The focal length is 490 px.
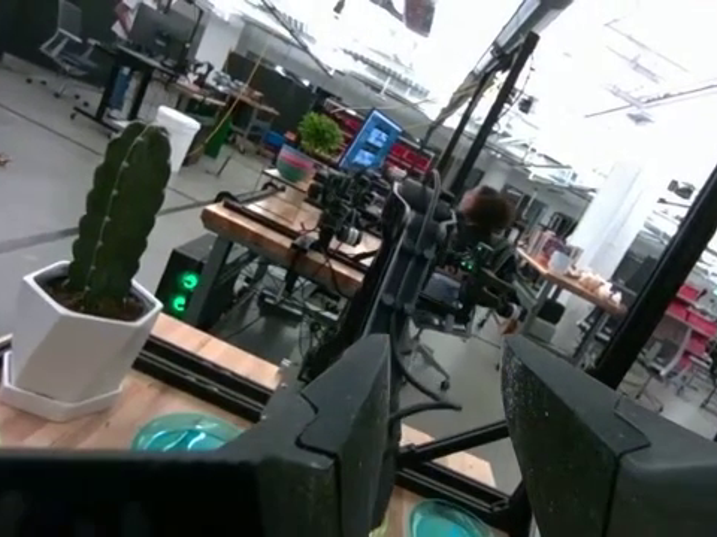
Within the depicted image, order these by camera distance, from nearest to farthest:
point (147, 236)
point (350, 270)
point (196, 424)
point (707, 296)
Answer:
point (147, 236)
point (196, 424)
point (350, 270)
point (707, 296)

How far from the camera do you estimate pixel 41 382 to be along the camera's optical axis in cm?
58.1

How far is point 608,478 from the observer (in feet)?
0.191

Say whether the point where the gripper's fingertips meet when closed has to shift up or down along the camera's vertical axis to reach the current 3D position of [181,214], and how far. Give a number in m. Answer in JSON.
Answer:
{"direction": "up", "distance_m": 0.471}

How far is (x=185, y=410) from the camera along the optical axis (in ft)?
2.288

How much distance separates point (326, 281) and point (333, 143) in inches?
38.35

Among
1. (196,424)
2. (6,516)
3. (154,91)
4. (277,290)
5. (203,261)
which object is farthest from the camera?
(154,91)

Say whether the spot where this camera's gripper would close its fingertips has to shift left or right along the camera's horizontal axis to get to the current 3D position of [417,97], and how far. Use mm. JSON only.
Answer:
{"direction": "right", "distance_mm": 633}

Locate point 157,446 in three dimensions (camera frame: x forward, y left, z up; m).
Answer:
(0.603, 0.240, -0.215)

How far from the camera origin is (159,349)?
2.570 ft

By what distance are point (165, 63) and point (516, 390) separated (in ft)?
20.300

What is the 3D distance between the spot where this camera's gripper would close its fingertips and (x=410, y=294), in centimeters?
39.9

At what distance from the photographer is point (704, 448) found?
5.6 centimetres

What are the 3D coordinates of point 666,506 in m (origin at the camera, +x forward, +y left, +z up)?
(0.047, -0.032, -0.025)

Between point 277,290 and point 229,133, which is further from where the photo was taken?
point 229,133

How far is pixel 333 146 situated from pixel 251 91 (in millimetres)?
3527

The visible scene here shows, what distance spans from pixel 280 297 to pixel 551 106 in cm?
393.3

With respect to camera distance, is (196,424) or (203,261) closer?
(196,424)

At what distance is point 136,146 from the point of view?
51.7cm

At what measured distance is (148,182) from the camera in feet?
1.776

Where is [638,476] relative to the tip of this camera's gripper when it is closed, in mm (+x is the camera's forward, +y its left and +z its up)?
(-56, -11, -4)

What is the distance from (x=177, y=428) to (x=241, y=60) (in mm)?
5590

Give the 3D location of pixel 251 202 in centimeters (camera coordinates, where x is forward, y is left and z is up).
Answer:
(211.1, 44.6, 28.1)

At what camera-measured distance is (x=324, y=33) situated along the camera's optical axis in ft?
17.448

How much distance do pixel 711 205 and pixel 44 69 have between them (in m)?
6.592

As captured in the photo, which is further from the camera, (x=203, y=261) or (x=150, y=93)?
(x=150, y=93)

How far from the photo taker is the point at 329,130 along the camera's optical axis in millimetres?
2444
